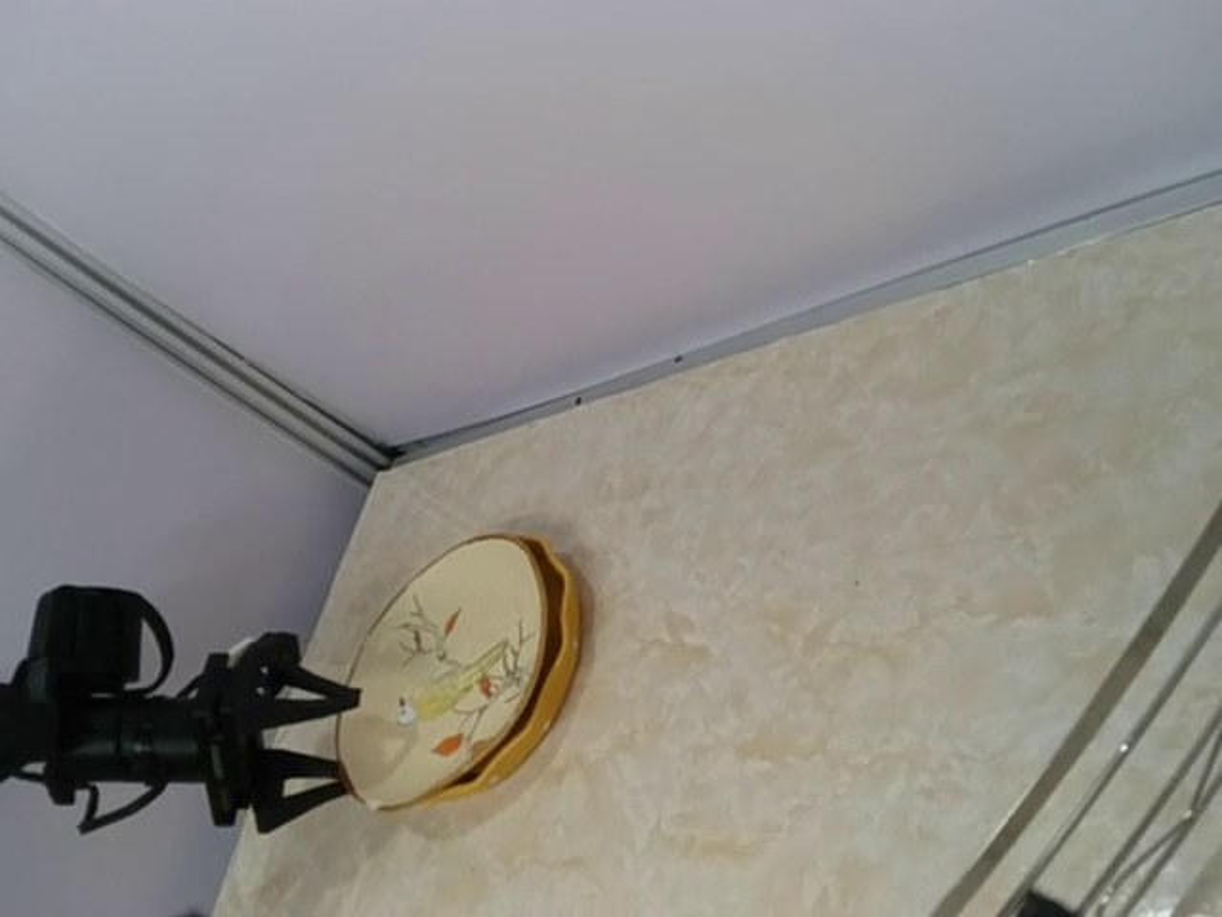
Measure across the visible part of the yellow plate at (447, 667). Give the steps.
Actual span ≈ 20.0 cm
Edges: (356, 798), (532, 552)
Apparent span = √((532 - 356)² + (798 - 552)²) = 302 px
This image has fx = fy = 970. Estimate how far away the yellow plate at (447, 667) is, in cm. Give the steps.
Depth = focal length × actual span / apparent span = 970 × 20.0 / 302 = 64.2 cm
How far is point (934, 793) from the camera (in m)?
0.395
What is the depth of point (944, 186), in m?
0.539
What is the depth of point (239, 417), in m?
0.911
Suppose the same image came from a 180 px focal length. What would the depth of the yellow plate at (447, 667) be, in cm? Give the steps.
Depth = focal length × actual span / apparent span = 180 × 20.0 / 302 = 11.9 cm
